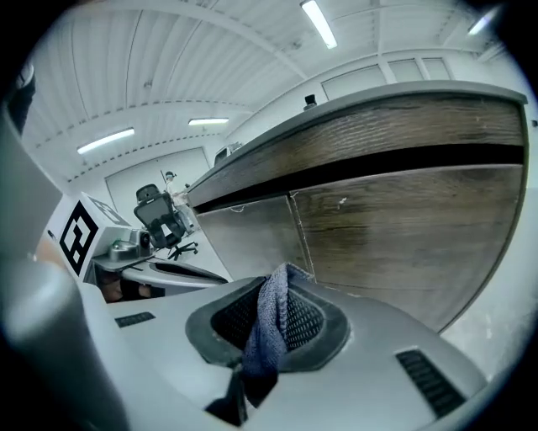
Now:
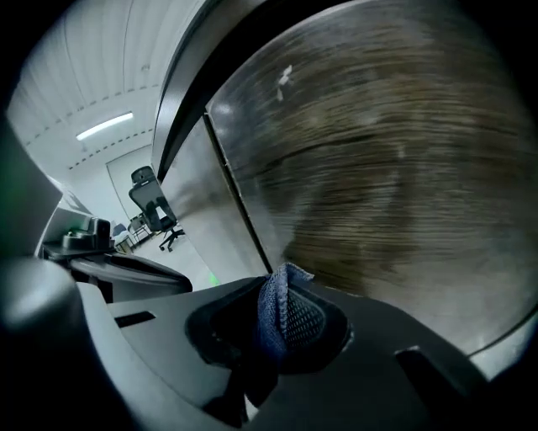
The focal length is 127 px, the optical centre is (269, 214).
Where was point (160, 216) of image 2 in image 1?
[165, 233]
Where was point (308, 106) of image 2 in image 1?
[348, 215]
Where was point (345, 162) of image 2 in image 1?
[357, 233]
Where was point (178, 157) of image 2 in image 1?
[247, 207]
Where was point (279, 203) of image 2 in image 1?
[329, 243]
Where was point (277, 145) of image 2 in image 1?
[333, 224]
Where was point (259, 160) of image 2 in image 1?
[323, 227]
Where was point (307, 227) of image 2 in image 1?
[340, 253]
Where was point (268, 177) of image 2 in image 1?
[326, 234]
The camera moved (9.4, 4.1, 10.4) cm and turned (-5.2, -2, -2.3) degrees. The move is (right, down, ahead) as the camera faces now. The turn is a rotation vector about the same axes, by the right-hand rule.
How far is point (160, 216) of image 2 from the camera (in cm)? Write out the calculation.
In image 1: (165, 233)
Lens distortion: too large to triangulate
Depth ≈ 138.0 cm
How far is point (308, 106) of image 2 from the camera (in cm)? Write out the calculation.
In image 1: (348, 215)
Lens distortion: too large to triangulate
Depth ≈ 4.7 cm
